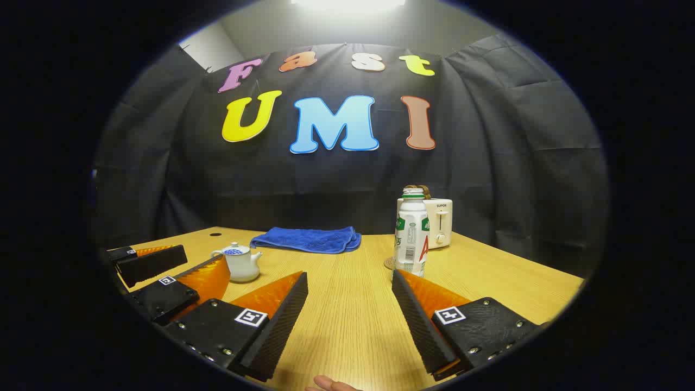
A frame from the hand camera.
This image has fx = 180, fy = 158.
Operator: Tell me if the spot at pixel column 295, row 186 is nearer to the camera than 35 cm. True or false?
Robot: False.
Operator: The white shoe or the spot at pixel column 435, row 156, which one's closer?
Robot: No white shoe visible.
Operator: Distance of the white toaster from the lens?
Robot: About 44.6 cm.
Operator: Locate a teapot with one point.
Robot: column 240, row 263
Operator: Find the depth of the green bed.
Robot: Not in this picture.
